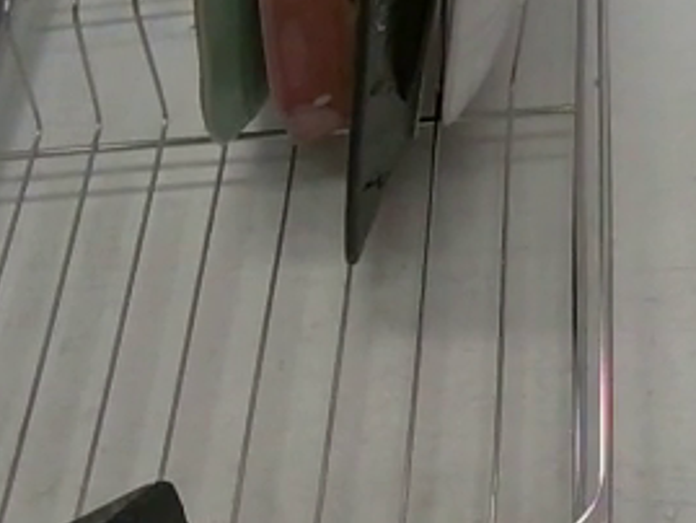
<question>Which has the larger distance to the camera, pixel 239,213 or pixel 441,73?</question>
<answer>pixel 239,213</answer>
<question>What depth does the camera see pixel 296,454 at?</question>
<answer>0.380 metres</answer>
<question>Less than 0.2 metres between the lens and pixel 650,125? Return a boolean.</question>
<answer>false</answer>
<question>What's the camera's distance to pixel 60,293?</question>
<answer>0.460 metres</answer>
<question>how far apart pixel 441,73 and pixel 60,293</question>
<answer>0.208 metres</answer>
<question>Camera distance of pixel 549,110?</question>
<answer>0.435 metres</answer>
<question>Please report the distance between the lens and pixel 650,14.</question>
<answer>0.453 metres</answer>
